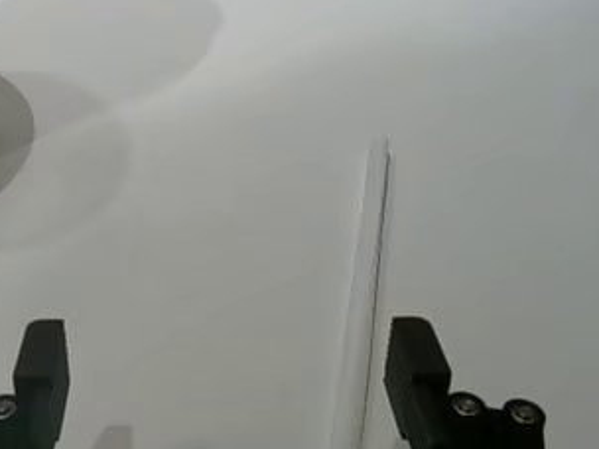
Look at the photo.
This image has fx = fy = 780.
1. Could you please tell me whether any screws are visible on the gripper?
Yes, there are screws visible on the gripper.
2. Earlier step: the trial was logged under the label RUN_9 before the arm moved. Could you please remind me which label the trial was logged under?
The trial was logged under the label RUN_9.
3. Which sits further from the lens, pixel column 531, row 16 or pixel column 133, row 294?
Pixel column 531, row 16, I'd say.
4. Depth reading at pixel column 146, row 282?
Approximately 247 mm.
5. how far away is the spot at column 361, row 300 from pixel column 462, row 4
My estimate is 196 mm.
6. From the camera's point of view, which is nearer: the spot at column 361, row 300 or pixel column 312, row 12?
The spot at column 361, row 300, I think.
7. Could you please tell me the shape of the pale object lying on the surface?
Long, thin and straight
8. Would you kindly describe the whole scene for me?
The view shows a plain, pale surface with a long, thin white object lying on it and running down to the bottom edge. Two black gripper fingers reach in from the lower left and lower right. Soft grey rounded patches, some of which look like shadows, appear toward the upper left.
